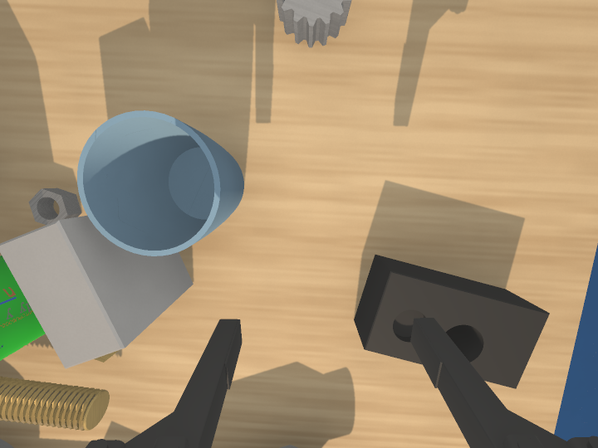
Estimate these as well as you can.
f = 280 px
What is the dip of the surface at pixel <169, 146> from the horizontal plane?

85°

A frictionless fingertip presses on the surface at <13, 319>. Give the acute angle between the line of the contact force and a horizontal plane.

0°

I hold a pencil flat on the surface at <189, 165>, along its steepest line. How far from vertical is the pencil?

90°

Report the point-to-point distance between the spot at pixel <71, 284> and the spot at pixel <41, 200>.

0.088 m

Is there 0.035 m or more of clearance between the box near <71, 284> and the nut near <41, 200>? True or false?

false

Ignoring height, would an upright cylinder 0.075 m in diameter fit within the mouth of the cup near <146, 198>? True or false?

false

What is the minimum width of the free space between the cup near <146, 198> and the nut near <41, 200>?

0.052 m

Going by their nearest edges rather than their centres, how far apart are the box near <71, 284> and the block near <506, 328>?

0.100 m

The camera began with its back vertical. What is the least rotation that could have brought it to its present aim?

81°

